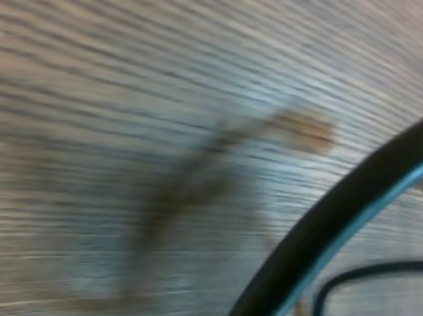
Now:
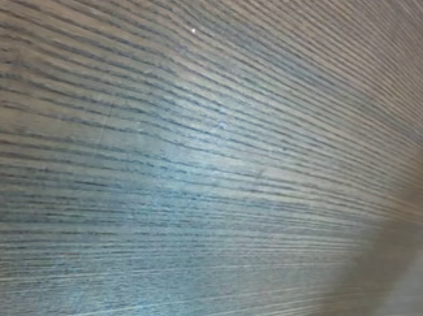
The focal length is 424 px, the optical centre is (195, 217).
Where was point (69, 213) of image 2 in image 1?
out of view
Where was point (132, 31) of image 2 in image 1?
out of view
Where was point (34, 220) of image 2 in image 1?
out of view
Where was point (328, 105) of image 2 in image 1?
[325, 36]
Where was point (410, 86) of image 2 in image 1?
out of view
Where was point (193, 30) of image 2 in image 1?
out of view
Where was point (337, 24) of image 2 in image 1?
out of view
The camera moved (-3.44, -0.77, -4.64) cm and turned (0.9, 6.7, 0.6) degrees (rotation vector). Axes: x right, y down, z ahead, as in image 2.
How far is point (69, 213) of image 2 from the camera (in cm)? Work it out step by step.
In image 1: out of view, so can't triangulate
Depth: about 12.4 cm
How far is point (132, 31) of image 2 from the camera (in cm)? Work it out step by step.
In image 1: out of view, so can't triangulate
Depth: about 11.6 cm
